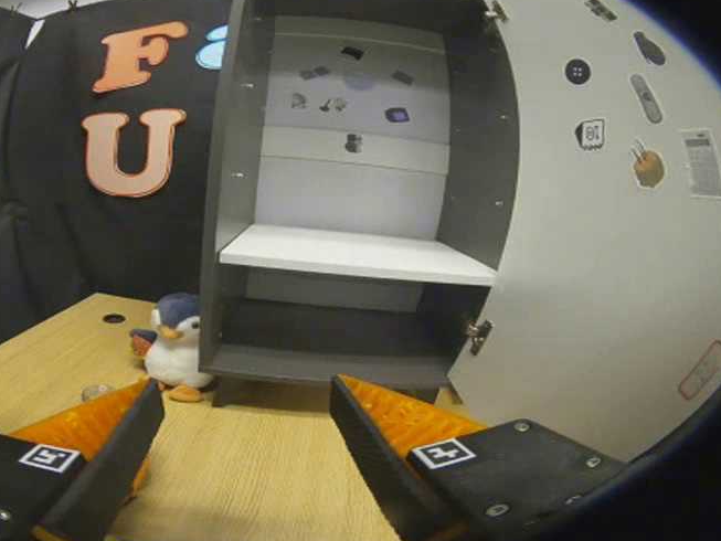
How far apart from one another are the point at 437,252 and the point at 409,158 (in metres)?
0.256

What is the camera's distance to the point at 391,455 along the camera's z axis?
92 mm

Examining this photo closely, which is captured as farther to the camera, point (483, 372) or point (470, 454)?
point (483, 372)

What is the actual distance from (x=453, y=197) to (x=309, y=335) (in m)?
0.412

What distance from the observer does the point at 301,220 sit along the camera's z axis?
28.79 inches

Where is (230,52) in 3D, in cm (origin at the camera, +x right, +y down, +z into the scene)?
(-12.7, -28.6, 31.1)

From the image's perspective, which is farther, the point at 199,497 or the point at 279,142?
the point at 279,142

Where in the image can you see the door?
(627, 264)

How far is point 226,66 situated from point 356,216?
0.465 metres

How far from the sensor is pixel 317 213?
731 mm

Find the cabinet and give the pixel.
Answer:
[354,252]

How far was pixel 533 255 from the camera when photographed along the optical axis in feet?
1.263

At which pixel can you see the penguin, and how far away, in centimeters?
(175, 346), 48.6 centimeters

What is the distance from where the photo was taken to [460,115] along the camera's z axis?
2.080ft

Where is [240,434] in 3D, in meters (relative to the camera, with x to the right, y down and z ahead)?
(-0.156, 0.279, 0.447)

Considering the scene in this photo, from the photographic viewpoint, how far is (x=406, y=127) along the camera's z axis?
70.4 centimetres

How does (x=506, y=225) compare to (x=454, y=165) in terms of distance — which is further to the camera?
(x=454, y=165)

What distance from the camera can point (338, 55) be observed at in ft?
2.086

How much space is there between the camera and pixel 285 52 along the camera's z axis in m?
0.613

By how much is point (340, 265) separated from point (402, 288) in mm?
376
